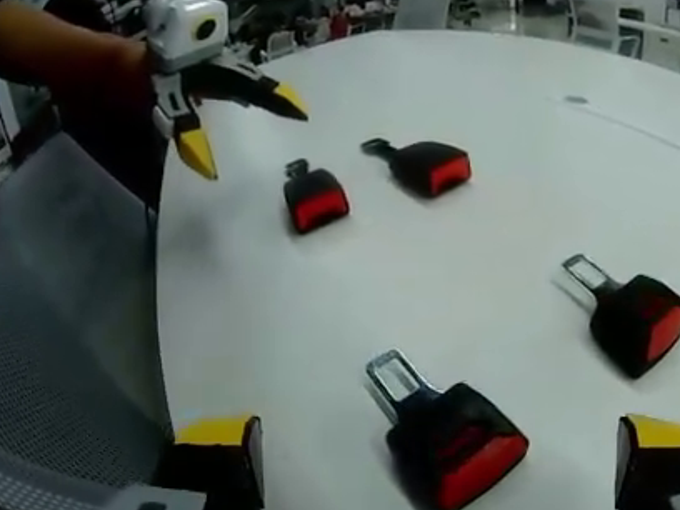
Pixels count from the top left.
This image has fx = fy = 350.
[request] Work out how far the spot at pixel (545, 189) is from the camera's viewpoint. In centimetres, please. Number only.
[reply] 26.8
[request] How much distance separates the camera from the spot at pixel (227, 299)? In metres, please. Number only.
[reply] 0.279
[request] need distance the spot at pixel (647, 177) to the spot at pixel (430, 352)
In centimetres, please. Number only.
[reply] 28.6
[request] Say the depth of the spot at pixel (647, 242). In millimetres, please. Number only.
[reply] 188
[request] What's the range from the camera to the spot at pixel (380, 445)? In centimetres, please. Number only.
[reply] 15.7
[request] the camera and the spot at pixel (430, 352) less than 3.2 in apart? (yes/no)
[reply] no
